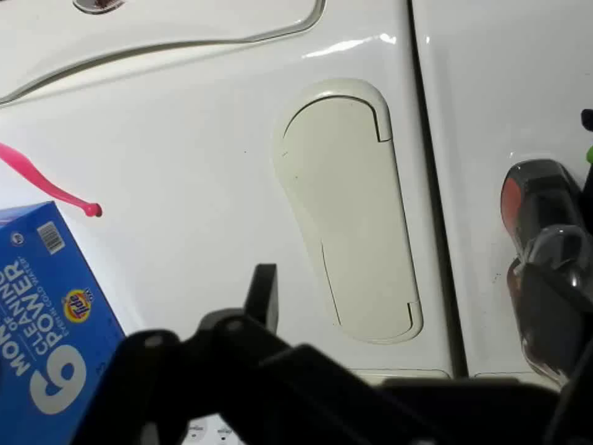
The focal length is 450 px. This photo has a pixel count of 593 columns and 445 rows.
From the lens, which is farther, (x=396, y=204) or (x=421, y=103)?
(x=396, y=204)

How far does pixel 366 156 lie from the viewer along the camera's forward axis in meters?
0.477

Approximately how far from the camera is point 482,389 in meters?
0.093

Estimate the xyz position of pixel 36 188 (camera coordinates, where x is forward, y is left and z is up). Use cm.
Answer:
(64.2, 35.8, 4.6)

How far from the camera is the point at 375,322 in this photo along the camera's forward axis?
22.61 inches

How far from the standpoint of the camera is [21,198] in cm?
66.1

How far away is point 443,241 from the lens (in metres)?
0.523

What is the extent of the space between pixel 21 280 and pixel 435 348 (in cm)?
53.4

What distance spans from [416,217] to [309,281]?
0.165 m

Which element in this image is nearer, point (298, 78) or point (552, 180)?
point (552, 180)

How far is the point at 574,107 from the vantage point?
404 mm

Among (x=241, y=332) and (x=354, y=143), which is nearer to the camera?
(x=241, y=332)

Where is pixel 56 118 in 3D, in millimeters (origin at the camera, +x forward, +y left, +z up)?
(575, 296, 129)

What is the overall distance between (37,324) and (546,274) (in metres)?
0.630

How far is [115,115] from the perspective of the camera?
548 mm

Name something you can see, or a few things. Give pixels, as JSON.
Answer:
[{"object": "panel", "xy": [212, 431]}]

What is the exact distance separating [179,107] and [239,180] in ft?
0.344

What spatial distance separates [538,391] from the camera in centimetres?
9.3
